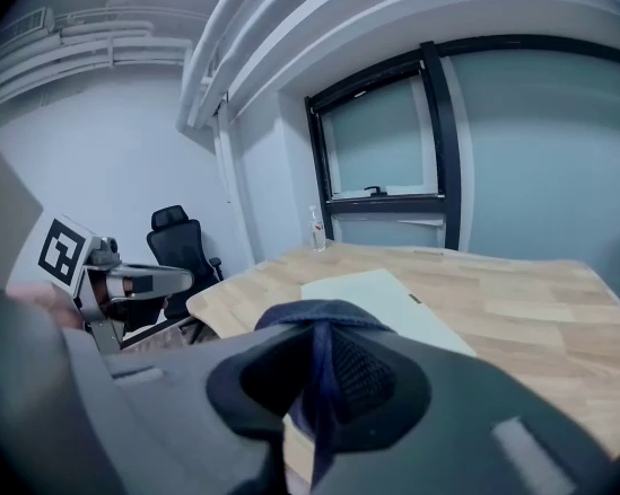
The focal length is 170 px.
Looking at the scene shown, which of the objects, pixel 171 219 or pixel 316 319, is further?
pixel 171 219

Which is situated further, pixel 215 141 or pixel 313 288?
pixel 215 141

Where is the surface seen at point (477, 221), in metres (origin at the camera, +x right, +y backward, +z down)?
(0.923, -0.689, -0.135)

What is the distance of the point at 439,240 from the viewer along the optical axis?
2.872ft

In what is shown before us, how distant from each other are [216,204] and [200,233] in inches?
17.57

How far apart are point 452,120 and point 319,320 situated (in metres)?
1.046

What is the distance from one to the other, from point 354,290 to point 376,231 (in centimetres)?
90.7

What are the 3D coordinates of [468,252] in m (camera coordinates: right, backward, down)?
(0.931, -0.773, 0.038)

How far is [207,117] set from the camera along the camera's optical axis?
4.260 ft

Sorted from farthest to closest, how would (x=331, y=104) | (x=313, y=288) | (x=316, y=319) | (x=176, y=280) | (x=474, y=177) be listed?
(x=331, y=104), (x=474, y=177), (x=313, y=288), (x=176, y=280), (x=316, y=319)

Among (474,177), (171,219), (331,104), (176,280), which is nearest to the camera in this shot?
(176,280)

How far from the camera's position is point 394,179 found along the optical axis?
3.191 ft

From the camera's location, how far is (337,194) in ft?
4.322

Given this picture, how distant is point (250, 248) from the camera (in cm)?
167.0

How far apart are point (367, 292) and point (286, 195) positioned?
1.041 m

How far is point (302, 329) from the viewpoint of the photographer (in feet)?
0.316

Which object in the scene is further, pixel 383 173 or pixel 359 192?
pixel 359 192

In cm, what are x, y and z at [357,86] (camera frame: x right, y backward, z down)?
(28.6, -80.1, -103.3)

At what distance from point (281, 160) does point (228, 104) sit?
94.6 cm

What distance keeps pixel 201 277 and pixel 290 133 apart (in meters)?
1.524

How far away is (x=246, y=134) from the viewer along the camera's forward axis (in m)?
1.395

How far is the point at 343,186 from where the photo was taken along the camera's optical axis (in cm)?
127.5

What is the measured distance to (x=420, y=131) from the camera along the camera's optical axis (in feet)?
2.426
